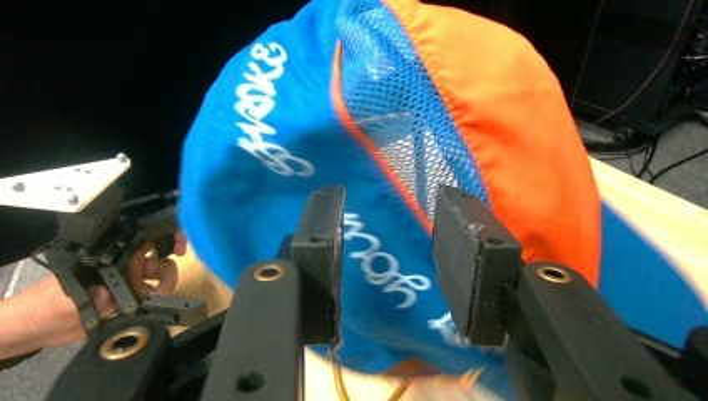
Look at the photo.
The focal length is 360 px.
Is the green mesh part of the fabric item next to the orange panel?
The mesh next to the orange panel is blue, not green.
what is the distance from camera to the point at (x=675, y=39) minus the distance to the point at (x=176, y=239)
The gap is 741 millimetres.
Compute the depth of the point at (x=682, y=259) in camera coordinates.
The depth is 330 millimetres.
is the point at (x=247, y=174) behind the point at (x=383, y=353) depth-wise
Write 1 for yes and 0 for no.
0
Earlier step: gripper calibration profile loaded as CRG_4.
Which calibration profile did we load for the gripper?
CRG_4
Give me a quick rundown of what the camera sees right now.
A blue and orange fabric item with a mesh section and white lettering fills the middle of the view, behind two dark gripper jaws. At the left, a person's hand is by a black mechanical device with a white plate. A light wood surface, grey carpet and some dark cables show around the edges.
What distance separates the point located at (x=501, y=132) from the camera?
I'd say 113 millimetres.
